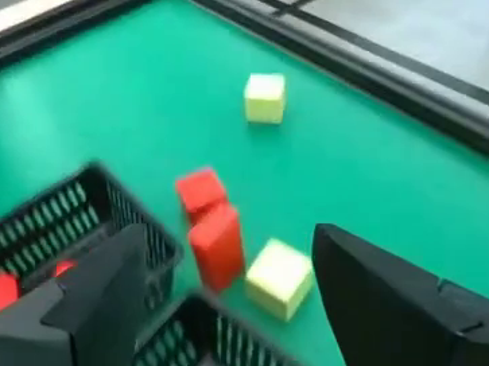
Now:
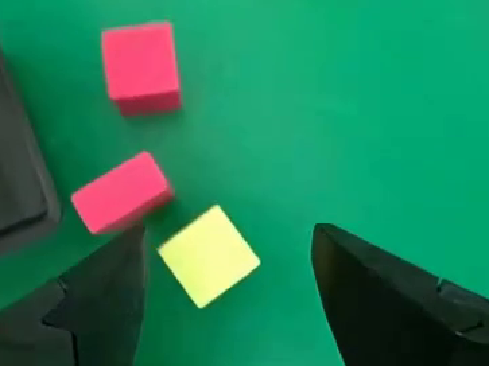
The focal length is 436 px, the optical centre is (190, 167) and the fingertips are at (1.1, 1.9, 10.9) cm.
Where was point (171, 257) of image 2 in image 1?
[255, 276]
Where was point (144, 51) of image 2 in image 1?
[201, 182]
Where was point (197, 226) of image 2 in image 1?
[265, 252]
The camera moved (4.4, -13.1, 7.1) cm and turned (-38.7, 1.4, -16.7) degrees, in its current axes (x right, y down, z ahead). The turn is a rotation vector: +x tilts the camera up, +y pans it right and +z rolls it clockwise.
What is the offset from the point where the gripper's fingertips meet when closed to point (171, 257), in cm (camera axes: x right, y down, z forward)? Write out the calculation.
In image 1: (255, 276)
Lens distortion: small
Without the rotation = (255, 276) rotated by (38.7, -1.4, 16.7) degrees = (257, -14)
Parallax in y = -14 - 257 = -271 px
Pixels from centre = -14 - 167 = -181 px
Depth = (focal length * move down - pixels from centre * move ahead) / parallax = (436 * (-13.1) - (-181) * 7.1) / (-271) = (-5711.6 - (-1285.1)) / (-271) = -4426.5 / (-271) = 16.3 cm
Right of the camera = (x - centre x) * depth / focal length = (171 - 190) * 16.3 / 436 = -0.7 cm
Down from the camera = (y - centre y) * depth / focal length = (257 - 167) * 16.3 / 436 = 3.4 cm
From the fingertips = (right, down, depth) - fingertips = (-0.7, 3.4, 16.3) - (1.1, 1.9, 10.9) = (-1.8, 1.5, 5.4) cm
If I closed now, would that point be between the fingertips? no
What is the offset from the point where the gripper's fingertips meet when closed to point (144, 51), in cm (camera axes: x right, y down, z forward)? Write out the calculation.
In image 1: (201, 182)
Lens distortion: small
Without the rotation = (201, 182) rotated by (38.7, -1.4, 16.7) degrees = (237, -151)
Parallax in y = -151 - 51 = -202 px
Pixels from centre = -151 - 167 = -318 px
Depth = (focal length * move down - pixels from centre * move ahead) / parallax = (436 * (-13.1) - (-318) * 7.1) / (-202) = (-5711.6 - (-2257.8)) / (-202) = -3453.8 / (-202) = 17.1 cm
Right of the camera = (x - centre x) * depth / focal length = (144 - 190) * 17.1 / 436 = -1.8 cm
Down from the camera = (y - centre y) * depth / focal length = (51 - 167) * 17.1 / 436 = -4.5 cm
From the fingertips = (right, down, depth) - fingertips = (-1.8, -4.5, 17.1) - (1.1, 1.9, 10.9) = (-2.9, -6.4, 6.2) cm
If I closed now, would that point be between the fingertips? no
